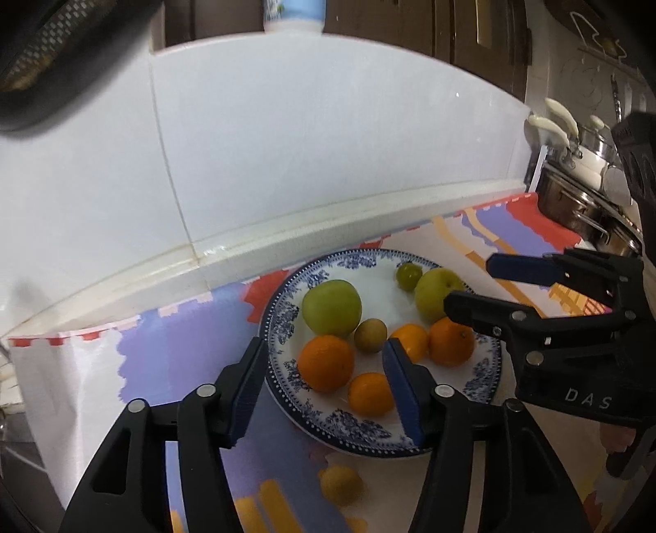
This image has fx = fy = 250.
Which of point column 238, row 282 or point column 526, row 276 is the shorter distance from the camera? point column 526, row 276
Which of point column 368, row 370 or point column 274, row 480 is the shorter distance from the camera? point column 274, row 480
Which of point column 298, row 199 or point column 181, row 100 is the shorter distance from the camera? point column 181, row 100
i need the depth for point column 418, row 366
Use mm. 91
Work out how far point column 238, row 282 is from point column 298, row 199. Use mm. 107
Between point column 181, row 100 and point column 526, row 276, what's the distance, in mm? 282
